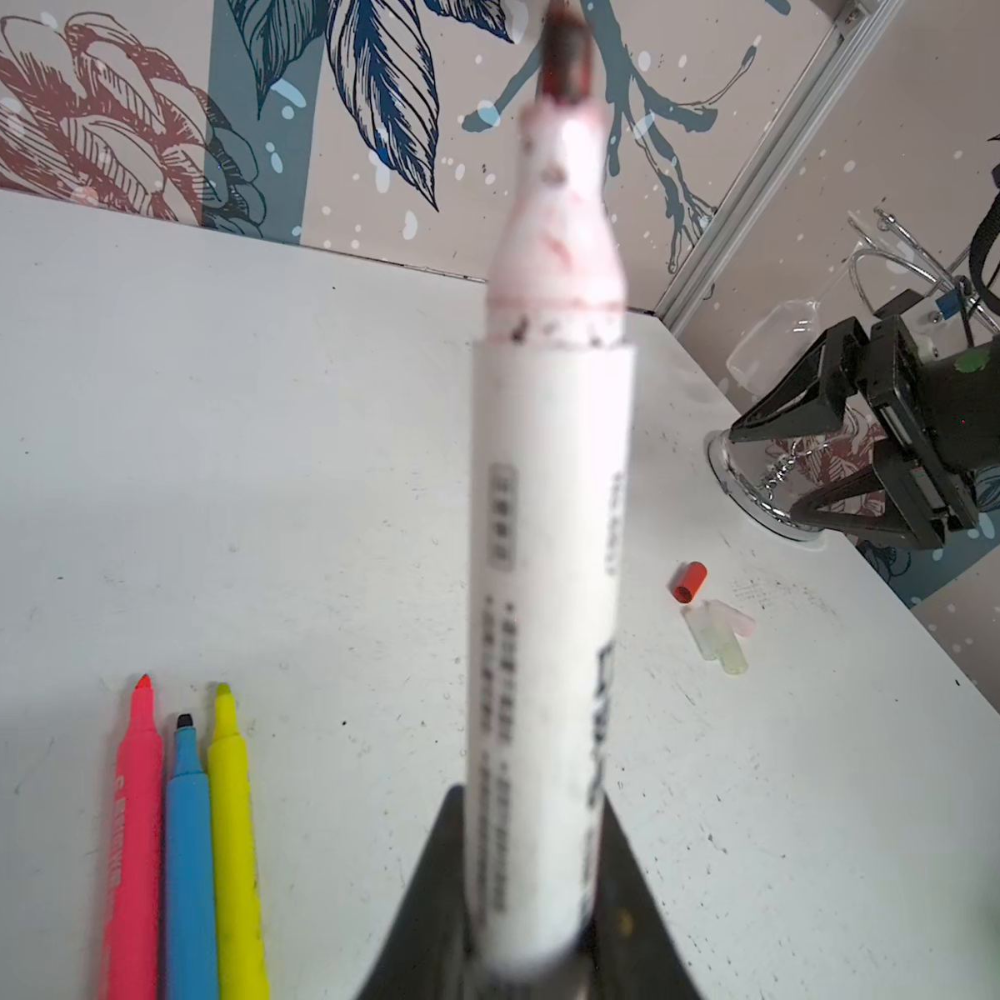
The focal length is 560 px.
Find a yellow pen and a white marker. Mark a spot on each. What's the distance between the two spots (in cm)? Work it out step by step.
Yellow pen: at (238, 877), depth ≈ 20.8 cm
White marker: at (555, 359), depth ≈ 4.7 cm
Gap across the image ≈ 18.0 cm
Depth gap = 20.8 - 4.7 = 16.1 cm
Straight-line distance = √(gap across the image² + depth gap²) = √(18.0² + 16.1²) = 24.1 cm
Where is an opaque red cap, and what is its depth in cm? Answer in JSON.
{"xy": [694, 571], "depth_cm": 45.9}
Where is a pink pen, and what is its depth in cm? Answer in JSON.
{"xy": [138, 772], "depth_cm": 21.4}
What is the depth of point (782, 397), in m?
0.34
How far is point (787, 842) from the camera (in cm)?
34.2
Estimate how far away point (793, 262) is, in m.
0.75
